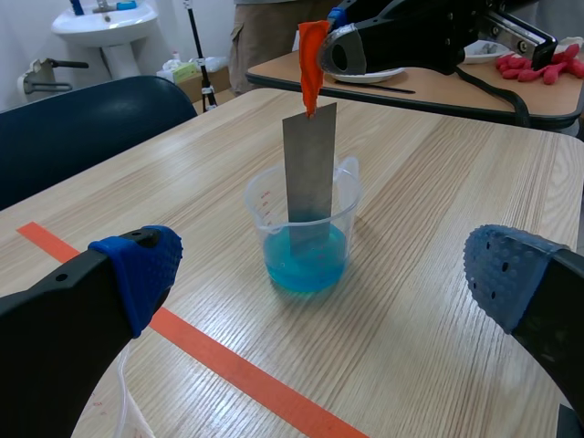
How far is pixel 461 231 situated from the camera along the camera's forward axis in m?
0.362

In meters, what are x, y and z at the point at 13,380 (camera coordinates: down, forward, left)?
(0.026, 0.060, 0.048)

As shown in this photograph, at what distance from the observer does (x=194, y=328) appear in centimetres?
29.0

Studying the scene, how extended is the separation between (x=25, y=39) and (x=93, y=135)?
2.087 m

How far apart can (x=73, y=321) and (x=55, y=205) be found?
46.7 cm

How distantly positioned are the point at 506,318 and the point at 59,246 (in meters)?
0.430

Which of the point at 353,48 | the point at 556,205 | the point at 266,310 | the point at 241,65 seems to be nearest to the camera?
the point at 353,48

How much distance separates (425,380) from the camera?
0.244 meters

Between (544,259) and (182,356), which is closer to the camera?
(544,259)

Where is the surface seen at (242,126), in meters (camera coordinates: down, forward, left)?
(-0.173, 0.618, 0.090)

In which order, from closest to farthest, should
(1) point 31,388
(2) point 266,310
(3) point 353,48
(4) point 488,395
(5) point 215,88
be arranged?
(1) point 31,388
(3) point 353,48
(4) point 488,395
(2) point 266,310
(5) point 215,88

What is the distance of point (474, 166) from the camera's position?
0.459m

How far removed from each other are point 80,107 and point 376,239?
542 mm

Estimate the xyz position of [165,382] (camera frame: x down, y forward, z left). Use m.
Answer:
(0.112, 0.256, 0.093)

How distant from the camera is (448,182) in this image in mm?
434

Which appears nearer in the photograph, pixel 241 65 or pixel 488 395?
pixel 488 395

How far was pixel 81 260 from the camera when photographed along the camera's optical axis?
79 mm

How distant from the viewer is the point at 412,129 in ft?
1.845

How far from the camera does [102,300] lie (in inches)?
3.13

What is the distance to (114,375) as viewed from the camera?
26.2cm

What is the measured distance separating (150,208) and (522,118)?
559 millimetres

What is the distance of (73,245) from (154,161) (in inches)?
7.55
